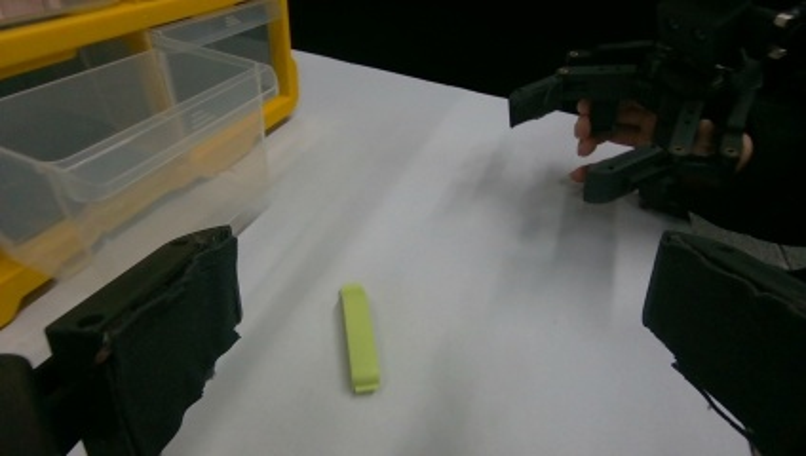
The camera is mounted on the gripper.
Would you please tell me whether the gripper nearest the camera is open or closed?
The gripper nearest the camera is open.
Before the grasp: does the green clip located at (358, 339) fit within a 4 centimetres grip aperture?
yes
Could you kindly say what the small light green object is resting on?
The small light green object is resting on the white table surface.
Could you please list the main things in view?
Green strip-shaped object, clear plastic drawers, yellow frame, white table, black grippers, hand
